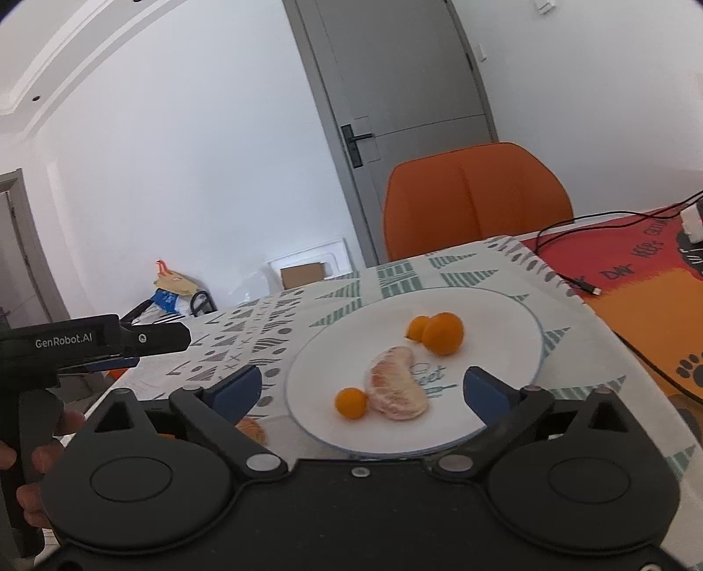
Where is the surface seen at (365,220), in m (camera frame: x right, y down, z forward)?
(0.025, -0.375, 1.731)

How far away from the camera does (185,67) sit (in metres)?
1.40

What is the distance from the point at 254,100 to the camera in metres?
1.50

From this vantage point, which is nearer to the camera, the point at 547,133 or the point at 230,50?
the point at 547,133

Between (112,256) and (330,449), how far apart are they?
242.6cm

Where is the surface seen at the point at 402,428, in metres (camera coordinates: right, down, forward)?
(0.029, 0.097, 0.217)

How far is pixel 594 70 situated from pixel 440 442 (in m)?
1.01

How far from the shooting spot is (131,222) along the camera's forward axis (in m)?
1.77

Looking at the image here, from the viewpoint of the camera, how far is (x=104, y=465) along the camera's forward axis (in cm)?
4.3

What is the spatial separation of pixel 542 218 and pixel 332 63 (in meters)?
1.37

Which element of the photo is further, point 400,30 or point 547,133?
point 400,30

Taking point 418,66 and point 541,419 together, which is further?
point 418,66

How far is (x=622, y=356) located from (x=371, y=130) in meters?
1.63

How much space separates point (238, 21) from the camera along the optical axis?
4.260 ft

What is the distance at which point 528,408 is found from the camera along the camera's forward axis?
7.5 cm

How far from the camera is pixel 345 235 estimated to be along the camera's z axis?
177.3 centimetres

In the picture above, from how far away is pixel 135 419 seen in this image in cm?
6.4
